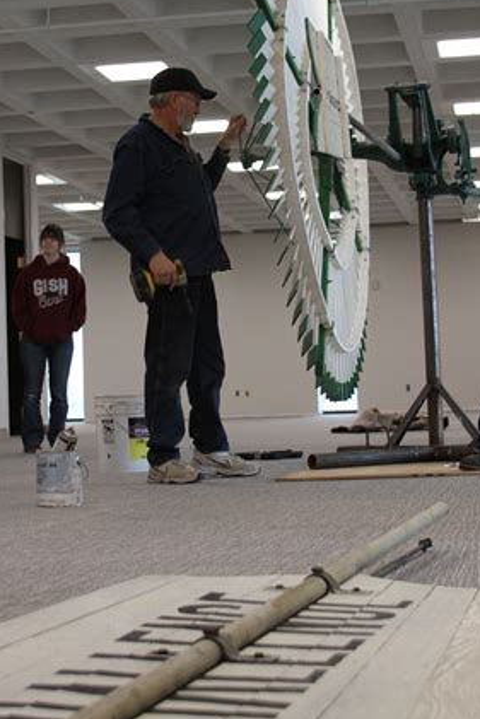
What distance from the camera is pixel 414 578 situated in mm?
2357

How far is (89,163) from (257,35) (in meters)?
13.9

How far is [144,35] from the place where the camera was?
11749mm

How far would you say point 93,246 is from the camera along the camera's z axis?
82.3 feet

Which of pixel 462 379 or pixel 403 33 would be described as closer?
pixel 403 33

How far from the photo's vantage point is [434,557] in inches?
104

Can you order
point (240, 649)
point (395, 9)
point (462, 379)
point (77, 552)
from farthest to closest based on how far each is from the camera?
point (462, 379)
point (395, 9)
point (77, 552)
point (240, 649)

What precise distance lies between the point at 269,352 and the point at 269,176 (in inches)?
799

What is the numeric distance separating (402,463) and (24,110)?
29.8 feet

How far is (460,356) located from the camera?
23.7m

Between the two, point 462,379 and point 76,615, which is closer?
point 76,615

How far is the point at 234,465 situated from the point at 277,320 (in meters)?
18.7

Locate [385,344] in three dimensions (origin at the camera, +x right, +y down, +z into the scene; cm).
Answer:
(241, -26, 2374)

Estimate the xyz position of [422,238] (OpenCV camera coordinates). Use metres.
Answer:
(0.75, -0.50, 5.86)

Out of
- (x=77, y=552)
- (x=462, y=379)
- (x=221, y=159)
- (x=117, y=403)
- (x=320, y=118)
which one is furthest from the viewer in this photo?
(x=462, y=379)

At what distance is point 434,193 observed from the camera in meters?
5.95

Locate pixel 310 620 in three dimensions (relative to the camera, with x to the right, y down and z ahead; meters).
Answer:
(0.09, 0.32, 1.79)

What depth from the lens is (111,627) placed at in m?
1.78

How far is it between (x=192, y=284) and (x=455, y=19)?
7.20 meters

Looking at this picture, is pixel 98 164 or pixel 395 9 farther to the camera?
pixel 98 164

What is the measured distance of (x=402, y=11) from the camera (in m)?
11.0

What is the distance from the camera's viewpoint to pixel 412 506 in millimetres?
3787

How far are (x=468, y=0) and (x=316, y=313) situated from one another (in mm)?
7255
